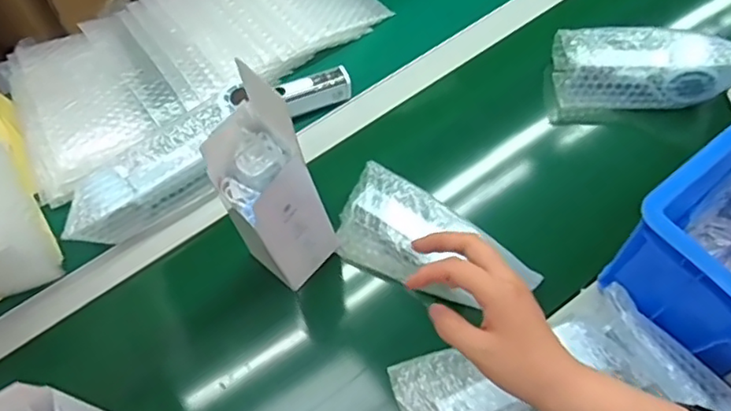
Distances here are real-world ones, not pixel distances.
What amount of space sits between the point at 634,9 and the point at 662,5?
6.2 cm

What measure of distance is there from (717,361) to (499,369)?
27.6cm

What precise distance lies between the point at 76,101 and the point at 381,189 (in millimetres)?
379

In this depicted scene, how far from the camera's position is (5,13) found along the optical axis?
1.162 metres

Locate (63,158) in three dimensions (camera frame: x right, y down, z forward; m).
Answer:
(-0.335, -0.052, 0.676)

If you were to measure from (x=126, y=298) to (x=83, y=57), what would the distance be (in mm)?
323

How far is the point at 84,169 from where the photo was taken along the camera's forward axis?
26.75 inches

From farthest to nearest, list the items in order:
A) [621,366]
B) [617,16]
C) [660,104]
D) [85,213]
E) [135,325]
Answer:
[617,16], [135,325], [660,104], [85,213], [621,366]

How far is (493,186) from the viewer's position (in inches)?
27.37

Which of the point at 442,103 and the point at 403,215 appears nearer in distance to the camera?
the point at 403,215

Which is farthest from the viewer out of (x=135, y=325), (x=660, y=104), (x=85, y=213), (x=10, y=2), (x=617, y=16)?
(x=617, y=16)

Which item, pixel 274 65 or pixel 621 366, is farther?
pixel 274 65

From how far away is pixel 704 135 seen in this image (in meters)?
0.750

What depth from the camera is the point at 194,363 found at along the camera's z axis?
99.2 centimetres

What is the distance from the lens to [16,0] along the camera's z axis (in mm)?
1106

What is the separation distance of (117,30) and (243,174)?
39.4cm

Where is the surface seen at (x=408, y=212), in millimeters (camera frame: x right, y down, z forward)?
(44, 8, 628)

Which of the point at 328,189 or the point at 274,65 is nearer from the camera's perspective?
the point at 274,65

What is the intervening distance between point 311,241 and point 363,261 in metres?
0.075

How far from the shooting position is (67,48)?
0.775 m

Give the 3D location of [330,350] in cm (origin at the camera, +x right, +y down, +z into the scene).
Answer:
(-4.5, 18.7, 78.3)

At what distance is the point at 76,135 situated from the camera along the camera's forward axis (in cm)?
69.1

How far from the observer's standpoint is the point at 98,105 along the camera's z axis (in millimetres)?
718
